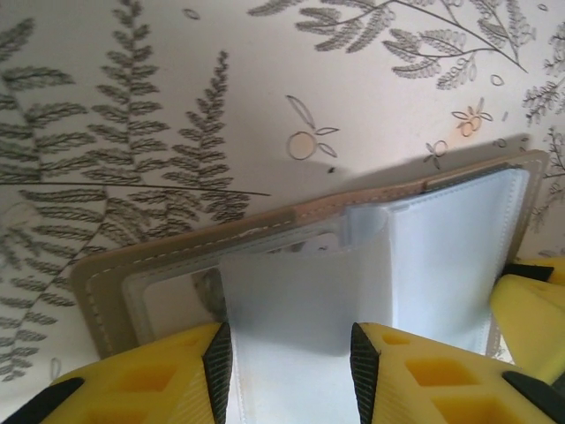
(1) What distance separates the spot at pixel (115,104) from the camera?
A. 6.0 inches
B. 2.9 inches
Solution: B
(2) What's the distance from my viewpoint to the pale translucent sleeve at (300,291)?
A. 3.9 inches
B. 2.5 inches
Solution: A
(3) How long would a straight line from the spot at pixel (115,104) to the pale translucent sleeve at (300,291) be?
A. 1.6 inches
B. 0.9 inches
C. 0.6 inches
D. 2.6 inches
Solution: D
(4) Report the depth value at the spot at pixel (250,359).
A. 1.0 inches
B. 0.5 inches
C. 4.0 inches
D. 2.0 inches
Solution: C
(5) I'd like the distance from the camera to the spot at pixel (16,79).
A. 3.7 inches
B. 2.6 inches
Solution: B
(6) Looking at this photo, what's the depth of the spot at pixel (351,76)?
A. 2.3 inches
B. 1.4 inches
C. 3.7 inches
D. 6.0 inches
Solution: C
